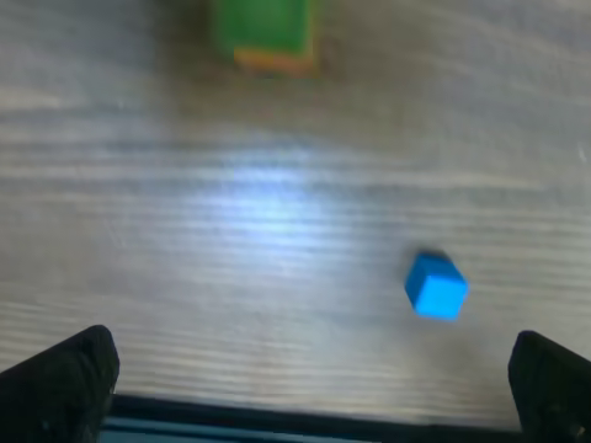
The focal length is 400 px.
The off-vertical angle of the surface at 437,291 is 88 degrees.
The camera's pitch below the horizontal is 68 degrees.
